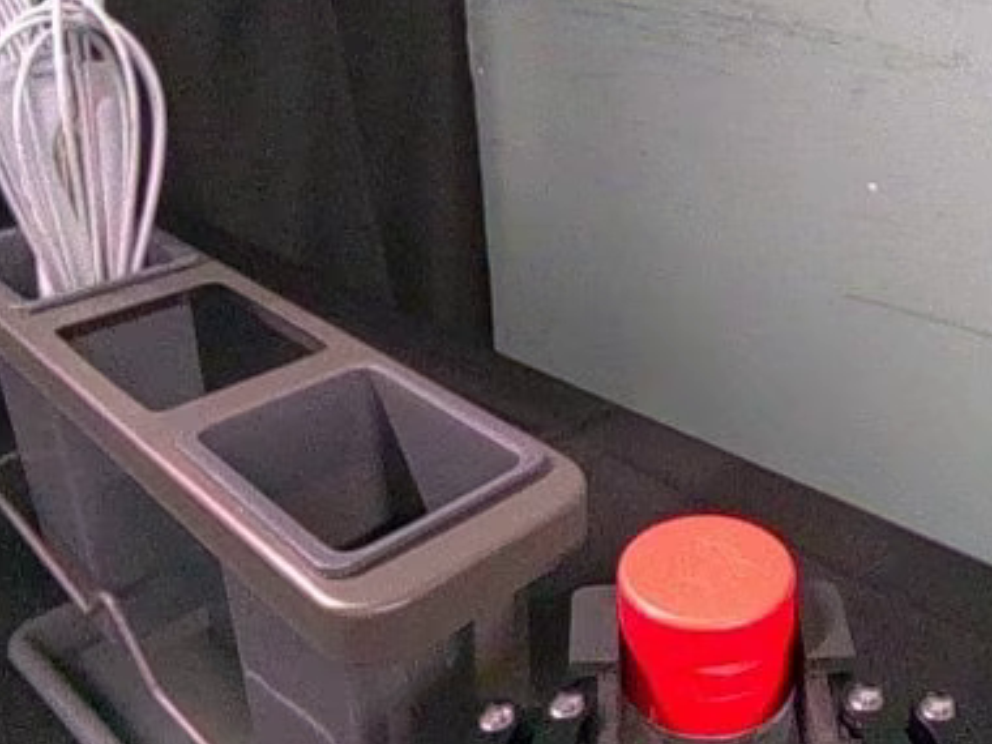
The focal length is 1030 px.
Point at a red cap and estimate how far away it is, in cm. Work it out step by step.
Location: (708, 604)
Edges: (708, 515), (708, 737)
Span in the image = 737 - 515 = 222 px
Real span ≈ 2.9 cm
Depth = focal length · real span / span in the image = 1030 · 2.9 / 222 = 13.5 cm
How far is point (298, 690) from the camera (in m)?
0.21
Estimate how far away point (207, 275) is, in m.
0.30
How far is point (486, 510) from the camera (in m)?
0.20
